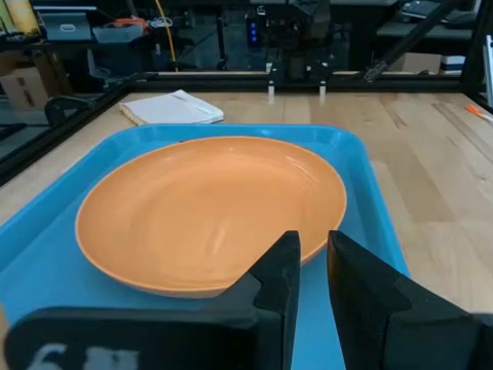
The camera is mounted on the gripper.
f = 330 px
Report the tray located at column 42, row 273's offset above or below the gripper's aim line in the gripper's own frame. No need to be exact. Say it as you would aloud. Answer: eleven centimetres down
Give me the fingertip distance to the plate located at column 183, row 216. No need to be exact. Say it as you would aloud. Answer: twenty-six centimetres
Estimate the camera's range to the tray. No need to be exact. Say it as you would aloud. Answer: twenty-eight centimetres
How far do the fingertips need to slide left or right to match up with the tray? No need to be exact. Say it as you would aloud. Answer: twenty-two centimetres left
